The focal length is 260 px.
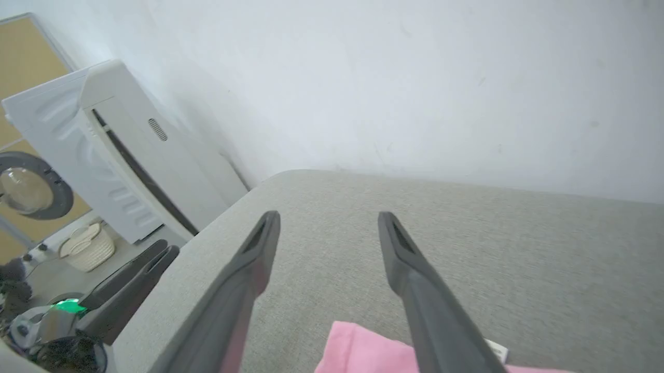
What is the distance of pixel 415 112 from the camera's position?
1.697 feet

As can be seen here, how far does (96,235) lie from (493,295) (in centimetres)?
190.8

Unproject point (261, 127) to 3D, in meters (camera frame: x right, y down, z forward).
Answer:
(-0.235, -0.198, 0.878)

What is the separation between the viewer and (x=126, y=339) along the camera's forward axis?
38.1cm

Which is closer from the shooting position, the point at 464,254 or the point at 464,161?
the point at 464,254

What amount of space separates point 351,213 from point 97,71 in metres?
0.91

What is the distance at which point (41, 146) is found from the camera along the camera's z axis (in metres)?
1.11

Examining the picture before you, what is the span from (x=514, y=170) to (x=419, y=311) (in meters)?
0.52

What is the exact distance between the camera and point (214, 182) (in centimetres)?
110.4

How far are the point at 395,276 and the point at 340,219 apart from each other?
311 mm

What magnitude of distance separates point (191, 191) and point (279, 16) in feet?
2.45

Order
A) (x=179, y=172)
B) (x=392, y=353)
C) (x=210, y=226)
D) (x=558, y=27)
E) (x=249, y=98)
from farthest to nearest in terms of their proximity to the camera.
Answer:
(x=179, y=172) → (x=249, y=98) → (x=210, y=226) → (x=558, y=27) → (x=392, y=353)

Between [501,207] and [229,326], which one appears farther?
[501,207]

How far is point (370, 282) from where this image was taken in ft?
0.93

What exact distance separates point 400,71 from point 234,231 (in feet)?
1.43

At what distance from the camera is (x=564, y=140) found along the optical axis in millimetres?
394

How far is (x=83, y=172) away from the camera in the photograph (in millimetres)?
1241

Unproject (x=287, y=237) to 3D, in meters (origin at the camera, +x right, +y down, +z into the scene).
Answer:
(-0.066, 0.082, 0.404)

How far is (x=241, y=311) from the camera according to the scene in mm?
69

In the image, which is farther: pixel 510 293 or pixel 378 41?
pixel 378 41

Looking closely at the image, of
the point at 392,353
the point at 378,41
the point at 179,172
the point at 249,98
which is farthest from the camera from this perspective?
the point at 179,172

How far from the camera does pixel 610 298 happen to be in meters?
0.20

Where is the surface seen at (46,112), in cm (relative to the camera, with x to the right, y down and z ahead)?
(-122.8, -31.7, 105.1)
